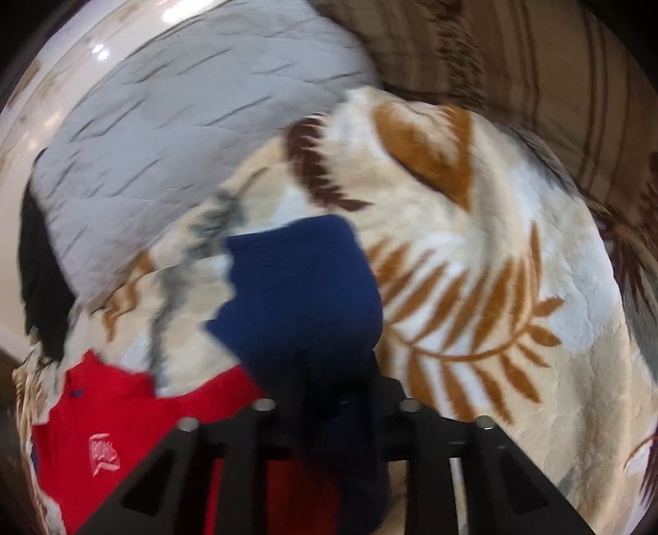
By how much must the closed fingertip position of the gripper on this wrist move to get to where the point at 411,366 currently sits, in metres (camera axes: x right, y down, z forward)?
(0.042, 0.005, 0.002)

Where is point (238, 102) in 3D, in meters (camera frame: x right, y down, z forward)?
(-0.114, -0.224, 0.224)

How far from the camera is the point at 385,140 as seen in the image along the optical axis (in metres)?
0.21

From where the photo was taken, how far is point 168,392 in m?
0.17

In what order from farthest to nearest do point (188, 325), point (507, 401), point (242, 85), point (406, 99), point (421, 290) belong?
point (406, 99), point (242, 85), point (188, 325), point (421, 290), point (507, 401)

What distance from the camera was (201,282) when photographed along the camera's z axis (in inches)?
8.02

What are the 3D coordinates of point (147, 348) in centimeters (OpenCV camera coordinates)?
(-18.3, 5.7, 19.6)

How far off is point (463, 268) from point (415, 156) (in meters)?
0.11

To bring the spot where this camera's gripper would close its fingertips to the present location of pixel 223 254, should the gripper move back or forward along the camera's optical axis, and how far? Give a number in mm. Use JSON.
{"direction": "forward", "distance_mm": 76}

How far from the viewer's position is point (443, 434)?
62 millimetres

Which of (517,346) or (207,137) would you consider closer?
(517,346)

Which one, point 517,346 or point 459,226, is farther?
point 459,226

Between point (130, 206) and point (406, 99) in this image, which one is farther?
point (406, 99)

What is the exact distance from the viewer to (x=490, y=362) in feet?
0.38

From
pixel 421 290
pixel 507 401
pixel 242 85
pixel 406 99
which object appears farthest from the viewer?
pixel 406 99

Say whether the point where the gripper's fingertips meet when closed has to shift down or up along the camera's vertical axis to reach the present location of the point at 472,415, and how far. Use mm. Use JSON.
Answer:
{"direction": "down", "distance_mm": 29}

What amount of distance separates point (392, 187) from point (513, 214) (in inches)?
4.01

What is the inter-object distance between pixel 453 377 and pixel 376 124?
0.23m

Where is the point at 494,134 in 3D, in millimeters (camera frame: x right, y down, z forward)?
(150, -145, 167)

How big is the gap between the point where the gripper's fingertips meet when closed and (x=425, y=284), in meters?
0.07

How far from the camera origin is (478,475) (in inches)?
1.94

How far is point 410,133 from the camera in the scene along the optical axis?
0.634 ft

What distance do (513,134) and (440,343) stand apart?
0.23 m

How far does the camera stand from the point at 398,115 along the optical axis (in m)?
0.20

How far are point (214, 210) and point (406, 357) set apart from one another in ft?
0.72

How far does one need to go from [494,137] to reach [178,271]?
0.33 meters

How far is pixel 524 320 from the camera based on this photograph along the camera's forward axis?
0.12m
